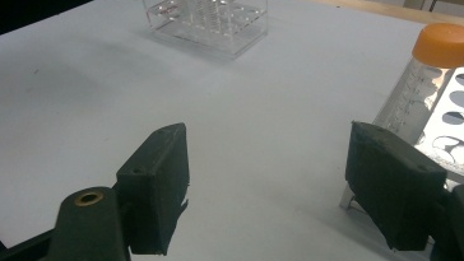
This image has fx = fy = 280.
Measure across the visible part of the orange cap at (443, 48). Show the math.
True span ≈ 1.9 cm
Edges: (438, 66), (452, 24)
Span in pixels = √((452 - 438)² + (66 - 24)²) = 44 px
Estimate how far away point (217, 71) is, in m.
0.332
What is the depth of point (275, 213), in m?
0.202
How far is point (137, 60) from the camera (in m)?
0.358
